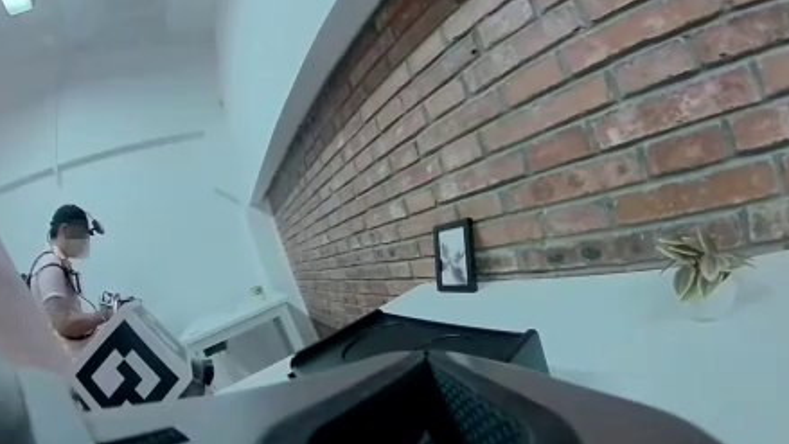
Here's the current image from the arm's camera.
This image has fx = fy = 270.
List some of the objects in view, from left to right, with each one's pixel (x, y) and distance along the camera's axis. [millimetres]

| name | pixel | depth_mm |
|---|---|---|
| white table | [209, 331] | 976 |
| black plastic tray | [376, 333] | 309 |

